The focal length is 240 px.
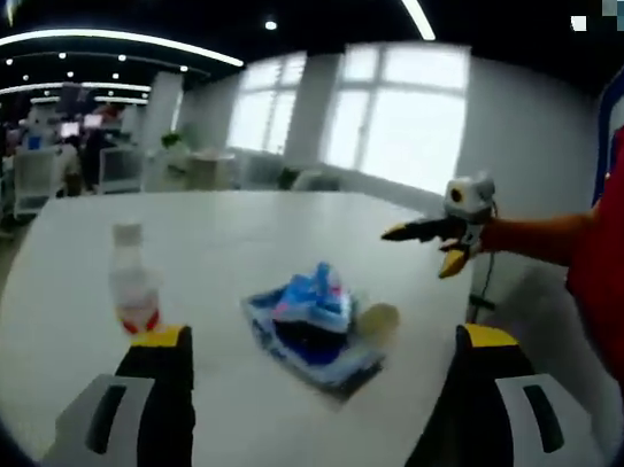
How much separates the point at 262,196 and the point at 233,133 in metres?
3.657

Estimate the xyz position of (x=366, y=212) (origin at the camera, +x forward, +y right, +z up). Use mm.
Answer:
(1399, 315, 121)

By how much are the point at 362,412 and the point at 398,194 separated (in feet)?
8.473

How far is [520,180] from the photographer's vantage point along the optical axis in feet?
5.545

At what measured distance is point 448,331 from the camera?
39.1 centimetres

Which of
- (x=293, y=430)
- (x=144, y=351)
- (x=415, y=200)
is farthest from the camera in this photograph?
(x=415, y=200)

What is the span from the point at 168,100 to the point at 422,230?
234.31 inches

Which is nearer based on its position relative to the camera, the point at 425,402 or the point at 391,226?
the point at 425,402

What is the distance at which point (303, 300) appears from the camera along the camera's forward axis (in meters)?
0.340

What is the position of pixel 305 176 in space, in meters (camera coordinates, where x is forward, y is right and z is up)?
(1.670, -0.049, 0.400)

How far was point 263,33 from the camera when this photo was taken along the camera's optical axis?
9.726 ft

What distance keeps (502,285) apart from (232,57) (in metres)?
5.283

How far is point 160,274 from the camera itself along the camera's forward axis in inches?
15.47

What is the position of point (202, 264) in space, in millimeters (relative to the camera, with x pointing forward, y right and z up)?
(472, -229, -66)

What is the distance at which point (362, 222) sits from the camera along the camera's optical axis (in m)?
1.142

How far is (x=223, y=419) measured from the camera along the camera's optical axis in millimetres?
181

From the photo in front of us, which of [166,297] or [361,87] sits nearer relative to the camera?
[166,297]

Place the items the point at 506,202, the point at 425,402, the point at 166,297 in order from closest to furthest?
the point at 425,402 < the point at 166,297 < the point at 506,202

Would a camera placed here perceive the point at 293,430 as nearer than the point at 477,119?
Yes

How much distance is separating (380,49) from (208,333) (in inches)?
132.46

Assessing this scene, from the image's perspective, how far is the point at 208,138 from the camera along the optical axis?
15.592 ft

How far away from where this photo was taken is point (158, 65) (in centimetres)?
362.8

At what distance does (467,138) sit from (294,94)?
2.527m
